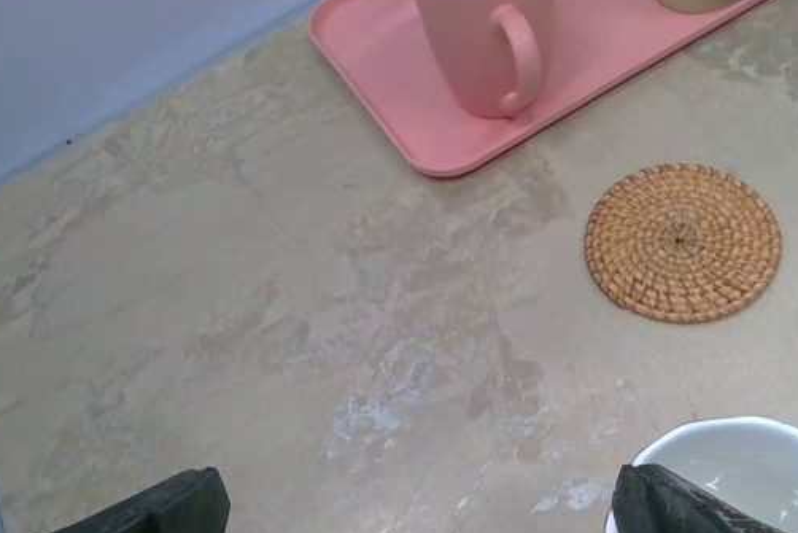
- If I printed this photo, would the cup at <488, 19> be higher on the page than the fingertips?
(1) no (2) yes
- 2
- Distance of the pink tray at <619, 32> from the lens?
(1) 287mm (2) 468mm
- 2
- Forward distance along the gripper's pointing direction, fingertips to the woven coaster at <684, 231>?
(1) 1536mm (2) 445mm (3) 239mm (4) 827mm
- 3
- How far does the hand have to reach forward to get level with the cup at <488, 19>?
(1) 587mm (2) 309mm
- 2
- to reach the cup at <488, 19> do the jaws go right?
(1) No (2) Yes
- 2
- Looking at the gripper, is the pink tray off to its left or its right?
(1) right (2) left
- 1
